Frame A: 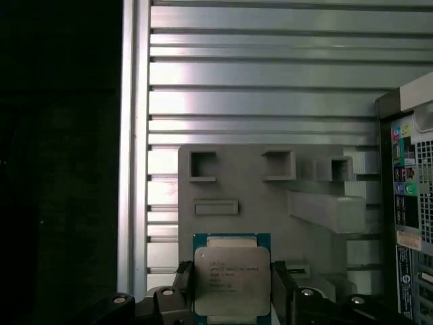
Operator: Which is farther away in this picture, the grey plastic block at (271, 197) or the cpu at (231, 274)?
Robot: I think the grey plastic block.
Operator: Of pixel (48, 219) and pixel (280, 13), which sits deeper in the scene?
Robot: It's pixel (48, 219).
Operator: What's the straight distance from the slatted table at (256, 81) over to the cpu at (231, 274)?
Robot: 11.0 inches
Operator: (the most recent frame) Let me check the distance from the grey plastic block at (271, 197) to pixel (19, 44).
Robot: I'd say 55.2 inches.
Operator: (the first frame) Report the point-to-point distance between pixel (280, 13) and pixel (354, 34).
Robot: I get 4.3 inches.
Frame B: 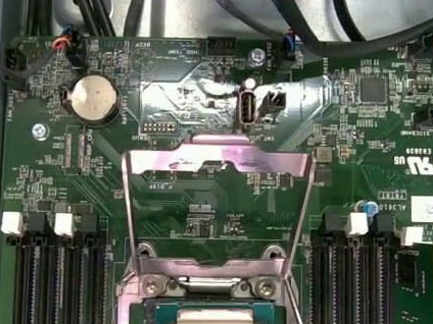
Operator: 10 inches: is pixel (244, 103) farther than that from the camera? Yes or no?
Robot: no
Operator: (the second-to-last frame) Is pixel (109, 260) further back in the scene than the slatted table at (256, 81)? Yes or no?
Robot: yes
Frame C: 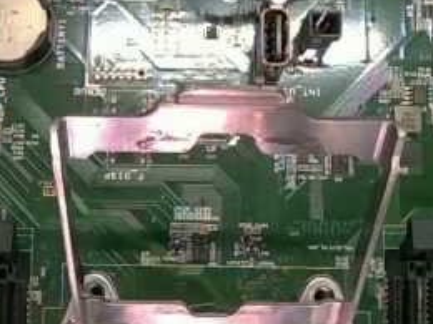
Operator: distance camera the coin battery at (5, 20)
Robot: The depth is 6.4 inches.
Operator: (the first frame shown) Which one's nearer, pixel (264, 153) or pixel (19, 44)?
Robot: Pixel (264, 153) sits closer.
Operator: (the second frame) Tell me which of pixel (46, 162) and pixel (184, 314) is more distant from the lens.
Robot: Pixel (46, 162), it's more distant.
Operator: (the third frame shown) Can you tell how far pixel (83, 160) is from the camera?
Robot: Approximately 6.5 inches.
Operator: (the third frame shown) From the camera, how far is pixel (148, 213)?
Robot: It's roughly 6.5 inches from the lens.
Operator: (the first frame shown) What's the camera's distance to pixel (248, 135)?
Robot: It's roughly 14.1 inches from the lens.
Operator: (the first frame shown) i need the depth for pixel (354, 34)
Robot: Somewhere near 14.5 inches.
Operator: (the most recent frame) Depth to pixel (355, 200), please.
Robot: About 6.6 inches from the camera.
